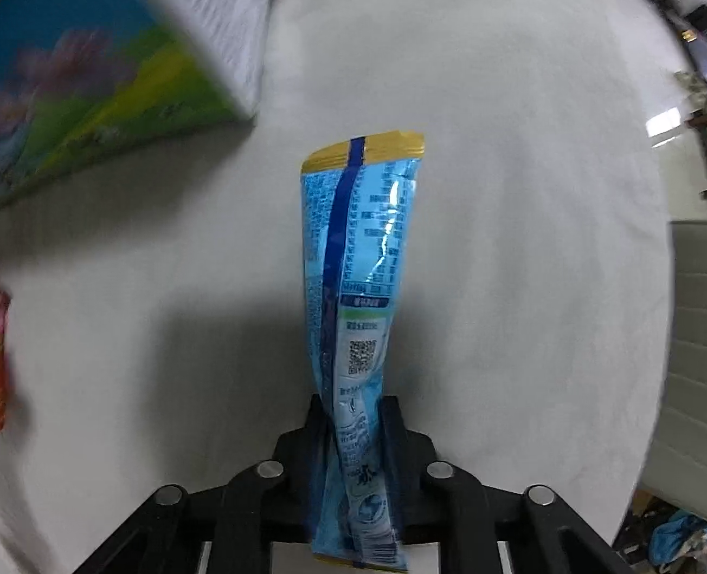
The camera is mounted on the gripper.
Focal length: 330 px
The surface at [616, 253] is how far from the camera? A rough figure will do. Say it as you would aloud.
twelve centimetres
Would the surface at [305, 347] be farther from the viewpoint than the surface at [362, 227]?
yes
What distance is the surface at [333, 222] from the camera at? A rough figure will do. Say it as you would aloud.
eight centimetres
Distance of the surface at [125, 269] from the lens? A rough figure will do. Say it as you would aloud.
eleven centimetres
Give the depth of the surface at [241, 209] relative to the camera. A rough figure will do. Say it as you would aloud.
eleven centimetres
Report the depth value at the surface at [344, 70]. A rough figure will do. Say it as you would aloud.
twelve centimetres
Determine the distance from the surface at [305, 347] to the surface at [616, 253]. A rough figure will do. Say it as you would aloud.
fourteen centimetres
